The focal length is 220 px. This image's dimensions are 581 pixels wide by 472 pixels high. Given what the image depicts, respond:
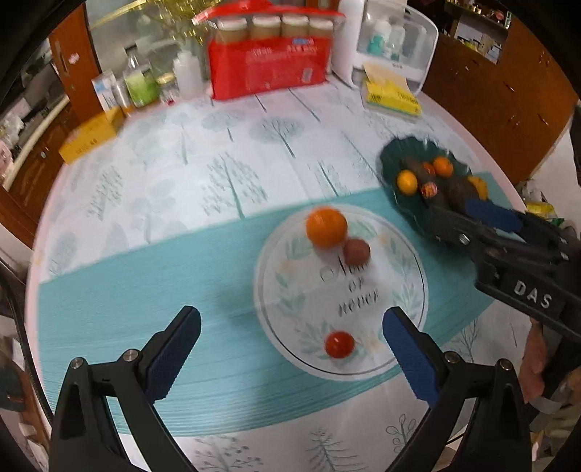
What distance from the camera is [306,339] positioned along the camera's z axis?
0.20 m

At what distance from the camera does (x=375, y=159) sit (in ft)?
1.06

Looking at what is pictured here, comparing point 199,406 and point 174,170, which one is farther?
point 174,170

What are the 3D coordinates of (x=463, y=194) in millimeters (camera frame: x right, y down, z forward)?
(235, -70, 227)

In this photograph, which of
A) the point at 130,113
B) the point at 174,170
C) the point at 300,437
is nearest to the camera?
the point at 300,437

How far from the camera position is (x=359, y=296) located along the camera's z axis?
22.3 cm

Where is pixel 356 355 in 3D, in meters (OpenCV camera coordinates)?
(0.066, 0.109, 0.195)

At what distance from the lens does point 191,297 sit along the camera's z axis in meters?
0.21

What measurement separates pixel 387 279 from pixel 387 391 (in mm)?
125

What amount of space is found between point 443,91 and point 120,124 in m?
2.30

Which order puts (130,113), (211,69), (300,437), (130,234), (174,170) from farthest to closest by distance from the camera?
(130,113)
(211,69)
(174,170)
(130,234)
(300,437)

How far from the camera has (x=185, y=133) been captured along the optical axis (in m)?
0.34

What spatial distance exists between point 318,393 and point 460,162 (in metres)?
0.45

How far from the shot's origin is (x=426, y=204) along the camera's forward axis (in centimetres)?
27.3

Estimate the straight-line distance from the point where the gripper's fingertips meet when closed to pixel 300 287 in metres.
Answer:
0.10

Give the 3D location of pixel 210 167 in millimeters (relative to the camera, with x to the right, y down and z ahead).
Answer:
(-115, -115, 299)

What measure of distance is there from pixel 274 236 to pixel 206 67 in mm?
507

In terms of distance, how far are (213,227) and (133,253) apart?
113 millimetres

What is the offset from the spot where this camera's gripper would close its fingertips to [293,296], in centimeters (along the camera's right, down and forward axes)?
(0.4, 1.6, 9.0)

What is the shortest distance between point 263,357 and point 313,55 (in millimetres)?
557

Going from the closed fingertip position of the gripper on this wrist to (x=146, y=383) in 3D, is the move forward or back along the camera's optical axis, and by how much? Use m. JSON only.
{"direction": "back", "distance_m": 0.076}

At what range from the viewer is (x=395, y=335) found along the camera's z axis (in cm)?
9.1

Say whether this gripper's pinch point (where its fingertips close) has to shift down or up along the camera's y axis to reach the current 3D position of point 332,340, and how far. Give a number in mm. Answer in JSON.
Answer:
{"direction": "down", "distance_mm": 49}

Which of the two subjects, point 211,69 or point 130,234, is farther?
point 211,69

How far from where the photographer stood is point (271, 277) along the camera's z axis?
0.23 meters

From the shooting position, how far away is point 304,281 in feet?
0.75

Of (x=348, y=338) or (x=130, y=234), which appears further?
(x=130, y=234)
